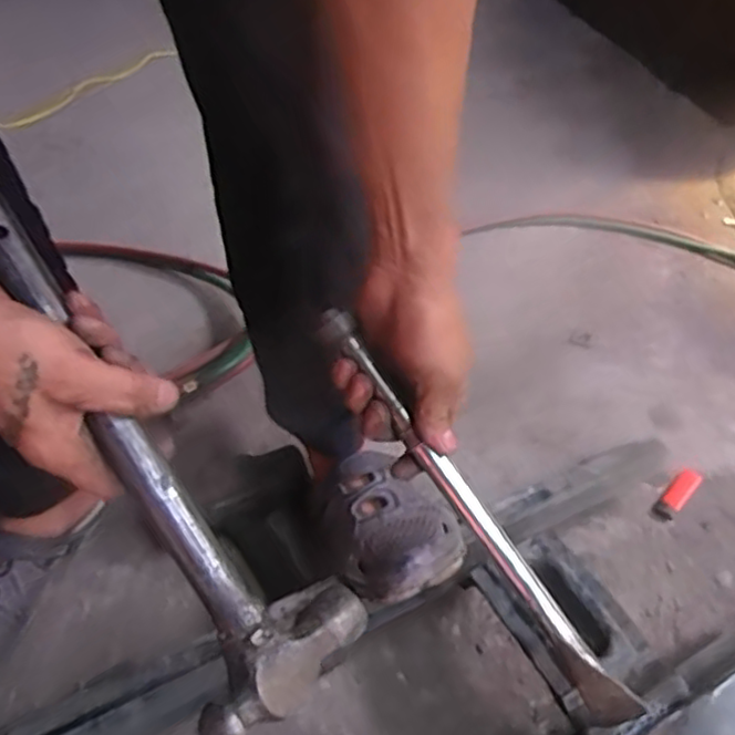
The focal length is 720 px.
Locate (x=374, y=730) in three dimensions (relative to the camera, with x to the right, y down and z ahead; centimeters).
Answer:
(0.8, 31.8, 61.9)

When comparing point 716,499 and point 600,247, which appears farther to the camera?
point 600,247

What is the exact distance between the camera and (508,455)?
33.77 inches

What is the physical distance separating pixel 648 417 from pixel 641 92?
1.02m

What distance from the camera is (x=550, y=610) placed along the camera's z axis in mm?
479

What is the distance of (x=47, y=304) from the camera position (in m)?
0.42

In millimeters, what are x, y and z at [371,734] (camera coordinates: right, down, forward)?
(5, 321, 616)

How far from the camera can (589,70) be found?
5.490 ft

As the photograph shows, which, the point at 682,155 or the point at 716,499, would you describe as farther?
the point at 682,155

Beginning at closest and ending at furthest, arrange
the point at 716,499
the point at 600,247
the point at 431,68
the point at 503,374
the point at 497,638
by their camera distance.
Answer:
the point at 431,68 → the point at 497,638 → the point at 716,499 → the point at 503,374 → the point at 600,247

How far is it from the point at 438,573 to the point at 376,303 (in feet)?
0.80

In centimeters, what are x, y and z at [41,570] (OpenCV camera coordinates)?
(-29.6, 19.1, 70.9)

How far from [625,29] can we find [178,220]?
1.48 metres

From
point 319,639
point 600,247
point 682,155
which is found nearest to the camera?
point 319,639

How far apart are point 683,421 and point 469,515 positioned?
1.684 ft

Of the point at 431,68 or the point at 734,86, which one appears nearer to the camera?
the point at 431,68

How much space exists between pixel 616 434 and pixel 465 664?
0.35 meters

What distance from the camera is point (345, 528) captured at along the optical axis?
2.103ft

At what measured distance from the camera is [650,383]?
91.5 centimetres

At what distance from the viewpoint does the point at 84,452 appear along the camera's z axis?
16.51 inches

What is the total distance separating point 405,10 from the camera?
1.227ft

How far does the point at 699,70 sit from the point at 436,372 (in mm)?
1924

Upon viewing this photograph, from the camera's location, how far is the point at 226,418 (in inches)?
36.31
